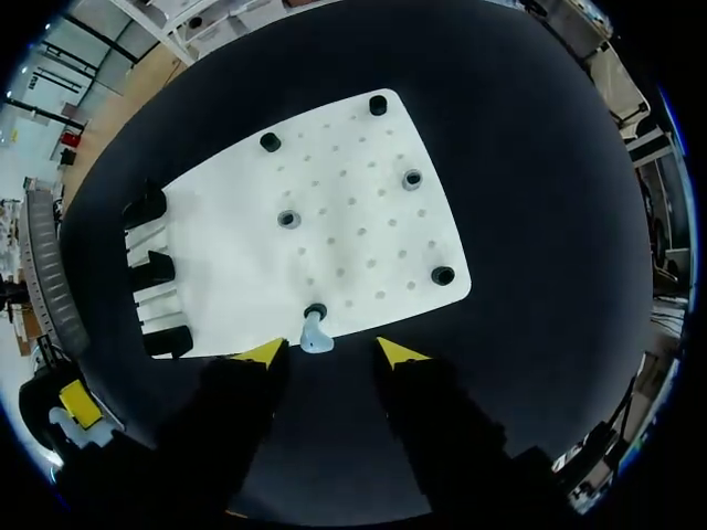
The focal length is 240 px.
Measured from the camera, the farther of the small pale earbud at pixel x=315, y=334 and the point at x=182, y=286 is the point at x=182, y=286.
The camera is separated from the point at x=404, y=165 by 139 mm.
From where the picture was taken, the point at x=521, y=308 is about 132 mm away.
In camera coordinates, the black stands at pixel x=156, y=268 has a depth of 135 mm.
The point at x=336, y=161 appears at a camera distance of 146 mm.
